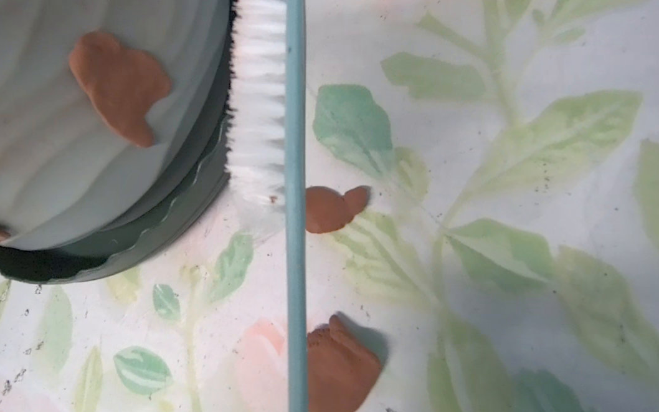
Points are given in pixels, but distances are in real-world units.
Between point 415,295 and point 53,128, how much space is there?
5.72 inches

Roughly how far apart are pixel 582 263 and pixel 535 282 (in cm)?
1.6

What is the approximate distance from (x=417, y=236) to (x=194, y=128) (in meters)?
0.110

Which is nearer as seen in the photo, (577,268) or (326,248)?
(577,268)

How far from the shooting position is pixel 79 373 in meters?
0.204

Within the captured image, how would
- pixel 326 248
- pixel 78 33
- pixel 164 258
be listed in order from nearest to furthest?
1. pixel 78 33
2. pixel 326 248
3. pixel 164 258

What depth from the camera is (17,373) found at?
0.217 metres

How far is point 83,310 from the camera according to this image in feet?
0.703

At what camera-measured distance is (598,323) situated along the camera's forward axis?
0.481 ft

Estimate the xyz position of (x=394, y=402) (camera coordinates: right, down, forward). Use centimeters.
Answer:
(2.3, 6.8, 15.7)

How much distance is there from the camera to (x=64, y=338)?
21.3 centimetres

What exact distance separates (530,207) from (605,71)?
0.055 metres

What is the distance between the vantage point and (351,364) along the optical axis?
0.161 m

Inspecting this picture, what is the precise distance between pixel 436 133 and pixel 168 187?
121mm

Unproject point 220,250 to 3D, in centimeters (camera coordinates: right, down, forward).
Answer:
(-5.3, 2.0, 19.7)

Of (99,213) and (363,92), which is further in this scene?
(363,92)

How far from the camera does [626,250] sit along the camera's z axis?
0.150m

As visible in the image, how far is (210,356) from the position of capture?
18.4cm

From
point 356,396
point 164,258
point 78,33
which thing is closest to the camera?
point 78,33

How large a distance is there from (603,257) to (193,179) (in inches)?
6.47

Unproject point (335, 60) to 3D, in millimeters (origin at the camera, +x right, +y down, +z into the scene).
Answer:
(2, -65, 206)

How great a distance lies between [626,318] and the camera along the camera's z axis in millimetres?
145
